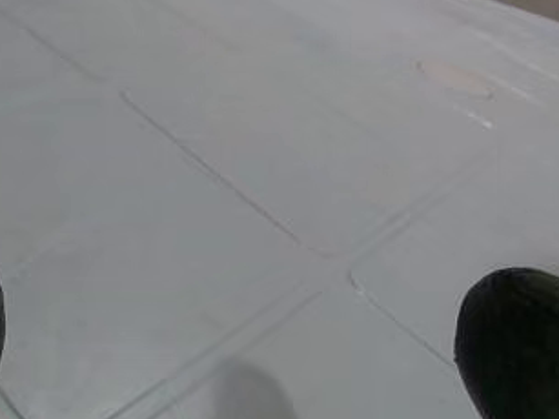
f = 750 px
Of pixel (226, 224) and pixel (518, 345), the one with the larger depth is pixel (226, 224).
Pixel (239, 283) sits 0.192 m from the camera.
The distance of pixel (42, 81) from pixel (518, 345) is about 0.211 m.
